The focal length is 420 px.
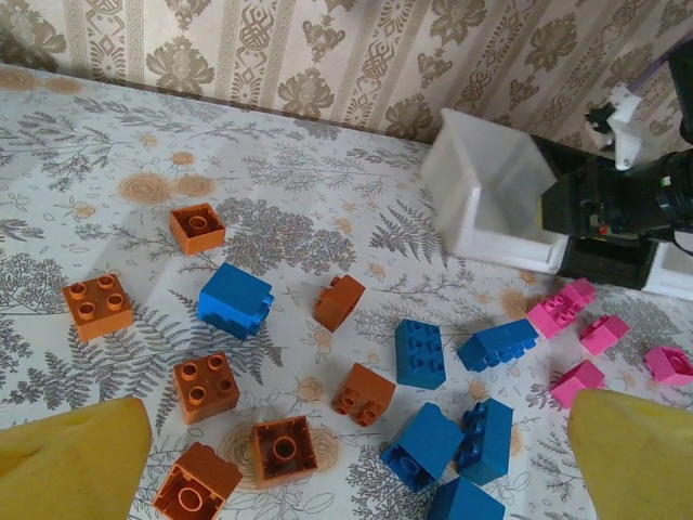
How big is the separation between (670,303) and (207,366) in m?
0.554

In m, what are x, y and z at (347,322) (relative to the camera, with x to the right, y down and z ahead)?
(-0.003, 0.049, 0.340)

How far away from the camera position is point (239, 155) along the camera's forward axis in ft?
1.412

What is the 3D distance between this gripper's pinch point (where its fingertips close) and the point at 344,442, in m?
0.201

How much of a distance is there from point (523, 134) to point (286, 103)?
0.932ft

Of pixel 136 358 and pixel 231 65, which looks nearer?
pixel 136 358

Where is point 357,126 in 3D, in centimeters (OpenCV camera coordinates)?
(1.0, -17.7, 55.5)

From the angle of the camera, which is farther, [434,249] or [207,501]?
[434,249]

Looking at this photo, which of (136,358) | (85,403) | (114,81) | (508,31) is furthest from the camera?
(508,31)

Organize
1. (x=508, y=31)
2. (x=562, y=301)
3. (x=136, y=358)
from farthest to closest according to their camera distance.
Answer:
(x=508, y=31), (x=562, y=301), (x=136, y=358)

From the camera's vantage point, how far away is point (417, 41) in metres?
0.483

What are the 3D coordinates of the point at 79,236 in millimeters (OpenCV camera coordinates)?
(-200, -18, 309)

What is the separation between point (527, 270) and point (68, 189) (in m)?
0.434

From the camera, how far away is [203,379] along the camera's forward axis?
25.1cm

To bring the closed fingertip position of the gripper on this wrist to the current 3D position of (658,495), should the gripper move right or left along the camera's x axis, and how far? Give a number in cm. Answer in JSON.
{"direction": "right", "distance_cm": 4.8}

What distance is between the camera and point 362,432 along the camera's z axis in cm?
28.4

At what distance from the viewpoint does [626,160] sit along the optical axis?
36.3cm

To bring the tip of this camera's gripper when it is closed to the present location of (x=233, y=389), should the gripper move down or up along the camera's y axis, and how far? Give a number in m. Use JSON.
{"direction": "down", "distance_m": 0.043}

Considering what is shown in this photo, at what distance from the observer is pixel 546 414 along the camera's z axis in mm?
345

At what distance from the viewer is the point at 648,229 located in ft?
1.141

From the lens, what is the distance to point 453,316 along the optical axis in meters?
0.382

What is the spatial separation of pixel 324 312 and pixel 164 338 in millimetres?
113

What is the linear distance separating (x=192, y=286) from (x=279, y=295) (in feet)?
0.217

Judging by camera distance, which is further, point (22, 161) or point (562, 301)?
point (562, 301)

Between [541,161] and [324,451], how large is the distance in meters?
0.391

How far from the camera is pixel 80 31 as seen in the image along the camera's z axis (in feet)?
1.345

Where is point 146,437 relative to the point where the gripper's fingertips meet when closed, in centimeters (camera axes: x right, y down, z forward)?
(-4.8, 0.6, 0.1)
